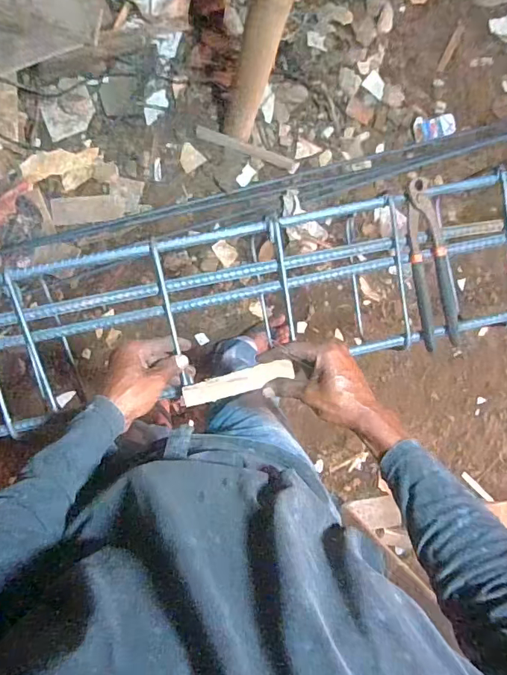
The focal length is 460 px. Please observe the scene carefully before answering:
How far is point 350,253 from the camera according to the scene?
61.4 centimetres

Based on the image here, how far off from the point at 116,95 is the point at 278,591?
1438 mm

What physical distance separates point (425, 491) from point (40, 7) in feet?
5.026

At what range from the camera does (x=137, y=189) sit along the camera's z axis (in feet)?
4.436

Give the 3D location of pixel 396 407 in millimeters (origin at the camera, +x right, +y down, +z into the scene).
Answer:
(426, 217, 1365)

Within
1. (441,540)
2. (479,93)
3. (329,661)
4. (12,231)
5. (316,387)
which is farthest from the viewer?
(479,93)

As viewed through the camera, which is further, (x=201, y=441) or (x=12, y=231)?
(x=12, y=231)

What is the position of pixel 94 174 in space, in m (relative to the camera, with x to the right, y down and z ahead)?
(-0.455, -0.455, 1.344)

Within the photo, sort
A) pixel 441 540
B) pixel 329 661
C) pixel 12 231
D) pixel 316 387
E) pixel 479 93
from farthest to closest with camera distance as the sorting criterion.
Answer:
pixel 479 93 > pixel 12 231 > pixel 316 387 > pixel 441 540 > pixel 329 661

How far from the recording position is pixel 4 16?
127.7 cm

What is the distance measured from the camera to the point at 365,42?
55.68 inches

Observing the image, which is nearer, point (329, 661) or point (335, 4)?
point (329, 661)

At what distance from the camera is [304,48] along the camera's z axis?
140.0 cm

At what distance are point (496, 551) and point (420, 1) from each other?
61.74 inches

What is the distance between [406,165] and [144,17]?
0.836m

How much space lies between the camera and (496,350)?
138.5cm

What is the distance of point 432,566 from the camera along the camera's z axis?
1.425 ft

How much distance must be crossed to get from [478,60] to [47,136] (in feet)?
4.130

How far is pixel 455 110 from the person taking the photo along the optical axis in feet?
4.693

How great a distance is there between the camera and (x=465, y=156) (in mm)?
1410

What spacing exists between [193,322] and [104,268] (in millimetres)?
299

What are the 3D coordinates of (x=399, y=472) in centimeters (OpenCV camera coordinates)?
(15.4, 14.5, 47.5)

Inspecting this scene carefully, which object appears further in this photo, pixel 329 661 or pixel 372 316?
pixel 372 316
